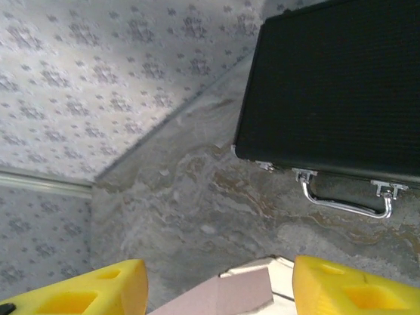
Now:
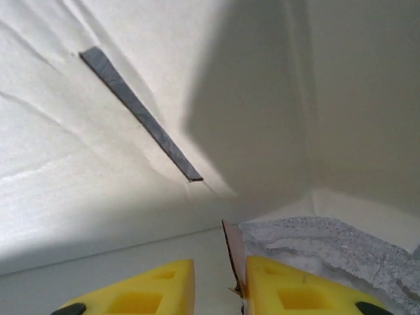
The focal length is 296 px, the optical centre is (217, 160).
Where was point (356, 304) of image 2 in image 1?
on the gripper
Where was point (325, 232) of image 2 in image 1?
hidden
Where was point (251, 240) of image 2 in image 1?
hidden
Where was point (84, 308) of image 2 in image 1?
on the gripper
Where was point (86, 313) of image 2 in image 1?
on the gripper
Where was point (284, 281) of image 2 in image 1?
on the gripper
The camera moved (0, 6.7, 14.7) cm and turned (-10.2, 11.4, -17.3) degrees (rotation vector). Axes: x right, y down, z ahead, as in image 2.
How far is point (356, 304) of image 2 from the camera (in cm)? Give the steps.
Match in image 1: it moves with the camera, so can't triangulate
Depth ≈ 6.3 cm
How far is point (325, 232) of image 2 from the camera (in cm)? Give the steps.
Match in image 1: hidden, so can't triangulate
Depth ≈ 19.5 cm
